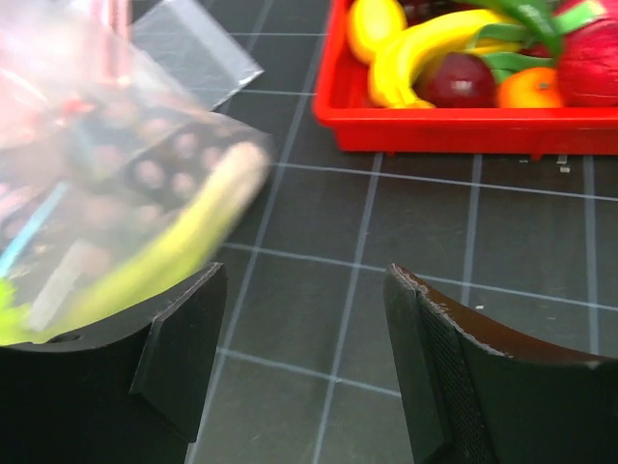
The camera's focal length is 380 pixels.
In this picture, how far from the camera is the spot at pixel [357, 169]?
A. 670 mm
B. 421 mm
B.
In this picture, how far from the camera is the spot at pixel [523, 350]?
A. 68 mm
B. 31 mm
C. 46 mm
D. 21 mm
A.
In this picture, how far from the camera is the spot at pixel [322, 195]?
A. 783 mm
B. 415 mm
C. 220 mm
B.
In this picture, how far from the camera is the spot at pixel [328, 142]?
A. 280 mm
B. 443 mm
B.
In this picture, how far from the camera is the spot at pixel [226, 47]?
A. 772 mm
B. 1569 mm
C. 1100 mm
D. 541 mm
D.
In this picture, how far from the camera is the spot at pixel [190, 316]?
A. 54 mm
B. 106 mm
B.
